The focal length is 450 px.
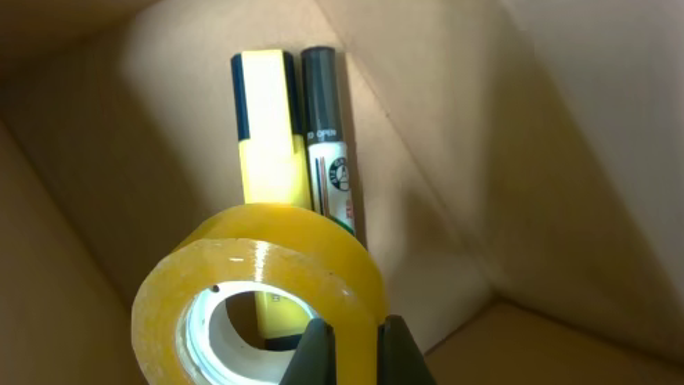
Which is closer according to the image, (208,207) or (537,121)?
(537,121)

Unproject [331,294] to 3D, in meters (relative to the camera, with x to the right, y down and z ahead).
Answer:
(-0.002, 0.020, 0.087)

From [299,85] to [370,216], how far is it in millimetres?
61

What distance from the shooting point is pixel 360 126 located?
0.191m

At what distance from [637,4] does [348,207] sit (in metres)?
0.110

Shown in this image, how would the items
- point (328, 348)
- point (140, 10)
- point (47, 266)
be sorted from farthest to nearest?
point (140, 10), point (47, 266), point (328, 348)

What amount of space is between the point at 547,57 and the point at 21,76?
0.181 meters

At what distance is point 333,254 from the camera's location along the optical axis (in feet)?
0.299

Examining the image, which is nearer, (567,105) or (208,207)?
(567,105)

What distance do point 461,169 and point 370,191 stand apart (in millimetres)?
43

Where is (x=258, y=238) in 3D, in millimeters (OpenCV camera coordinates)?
(-16, 9, 86)

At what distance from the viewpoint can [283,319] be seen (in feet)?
0.539

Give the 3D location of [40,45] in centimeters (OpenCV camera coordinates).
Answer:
(-10.7, -5.3, 16.1)

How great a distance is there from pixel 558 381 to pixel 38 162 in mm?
196

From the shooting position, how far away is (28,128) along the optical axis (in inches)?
6.70

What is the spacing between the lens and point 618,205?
0.339 feet

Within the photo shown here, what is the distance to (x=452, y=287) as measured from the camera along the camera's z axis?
19.4 cm

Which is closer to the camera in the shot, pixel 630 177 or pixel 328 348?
pixel 328 348

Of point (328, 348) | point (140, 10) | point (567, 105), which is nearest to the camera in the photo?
point (328, 348)

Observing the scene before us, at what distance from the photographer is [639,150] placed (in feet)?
0.341

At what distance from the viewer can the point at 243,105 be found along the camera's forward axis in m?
0.168

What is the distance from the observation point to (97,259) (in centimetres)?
17.3

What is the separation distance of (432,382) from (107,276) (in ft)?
0.482
